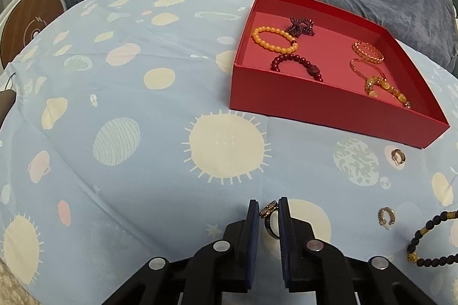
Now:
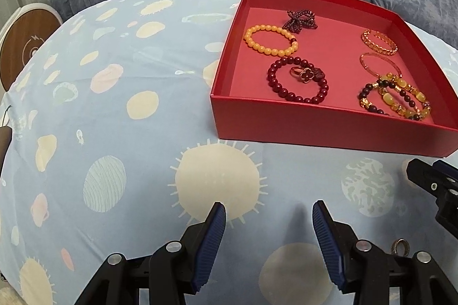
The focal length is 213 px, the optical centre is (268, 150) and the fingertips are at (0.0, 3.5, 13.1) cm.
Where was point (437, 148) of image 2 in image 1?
[415, 139]
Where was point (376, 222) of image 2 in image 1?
[364, 190]
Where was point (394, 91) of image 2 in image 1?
[379, 90]
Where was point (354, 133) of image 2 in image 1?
[346, 113]
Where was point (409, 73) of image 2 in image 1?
[393, 79]
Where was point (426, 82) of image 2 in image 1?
[408, 88]
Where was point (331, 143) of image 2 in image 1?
[325, 121]
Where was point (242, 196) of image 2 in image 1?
[249, 157]
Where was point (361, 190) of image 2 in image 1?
[350, 163]
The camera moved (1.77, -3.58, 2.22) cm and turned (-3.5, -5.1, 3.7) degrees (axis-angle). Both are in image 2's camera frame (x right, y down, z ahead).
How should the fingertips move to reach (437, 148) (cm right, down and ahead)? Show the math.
Match in image 1: (415, 139)
Lens distortion: too large to triangulate
Estimated depth ≈ 15.6 cm
Right of the camera ≈ 16.2 cm
Down from the camera ≈ -0.2 cm
Offset = (right, down, depth) - fingertips = (16.2, -0.2, 15.6) - (0.0, 3.5, 13.1) = (16.2, -3.7, 2.5) cm
Between the fingers? no
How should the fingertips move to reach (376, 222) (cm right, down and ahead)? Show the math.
Match in image 1: (364, 190)
Lens distortion: too large to triangulate
Estimated depth ≈ 14.0 cm
Right of the camera ≈ 8.2 cm
Down from the camera ≈ 5.5 cm
Offset = (right, down, depth) - fingertips = (8.2, 5.5, 14.0) - (0.0, 3.5, 13.1) = (8.2, 2.0, 0.9) cm
Between the fingers? no
